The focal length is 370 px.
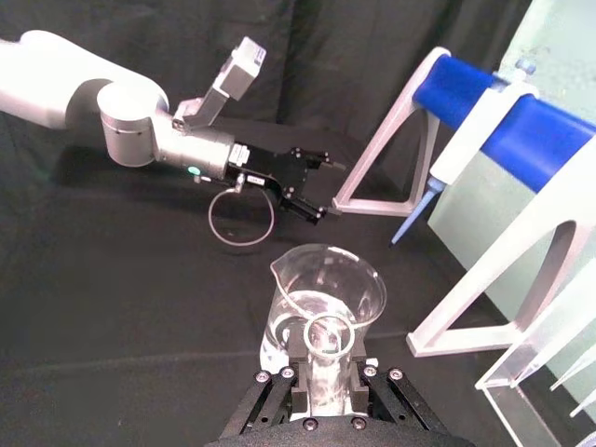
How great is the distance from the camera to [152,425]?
0.979 feet

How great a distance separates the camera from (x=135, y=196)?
532mm

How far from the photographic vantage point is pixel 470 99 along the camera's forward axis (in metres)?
0.427

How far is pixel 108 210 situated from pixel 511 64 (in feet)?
2.833

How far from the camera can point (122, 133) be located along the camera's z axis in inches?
15.81

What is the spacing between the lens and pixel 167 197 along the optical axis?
21.50 inches

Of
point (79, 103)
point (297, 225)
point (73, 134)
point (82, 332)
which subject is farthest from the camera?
point (73, 134)

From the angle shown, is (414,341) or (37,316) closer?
(37,316)

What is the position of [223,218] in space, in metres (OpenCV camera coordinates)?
(-0.108, -0.008, 0.536)

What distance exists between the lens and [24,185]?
864 millimetres

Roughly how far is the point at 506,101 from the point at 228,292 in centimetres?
35.7

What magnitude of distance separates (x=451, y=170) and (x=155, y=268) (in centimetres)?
35.4

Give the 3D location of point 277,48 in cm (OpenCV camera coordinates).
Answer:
(-4.1, -37.2, 77.5)

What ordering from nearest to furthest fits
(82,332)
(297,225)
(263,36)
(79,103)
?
(82,332)
(79,103)
(297,225)
(263,36)

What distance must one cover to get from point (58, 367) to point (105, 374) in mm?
40

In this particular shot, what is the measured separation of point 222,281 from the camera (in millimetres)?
438

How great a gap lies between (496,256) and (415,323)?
0.155 m

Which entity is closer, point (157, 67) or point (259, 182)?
point (259, 182)

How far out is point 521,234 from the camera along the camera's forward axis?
1.072 feet

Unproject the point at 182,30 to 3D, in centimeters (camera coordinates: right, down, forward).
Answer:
(-22.8, -38.4, 71.9)

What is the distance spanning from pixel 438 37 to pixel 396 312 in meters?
0.655

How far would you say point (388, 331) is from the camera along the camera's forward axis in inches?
17.34
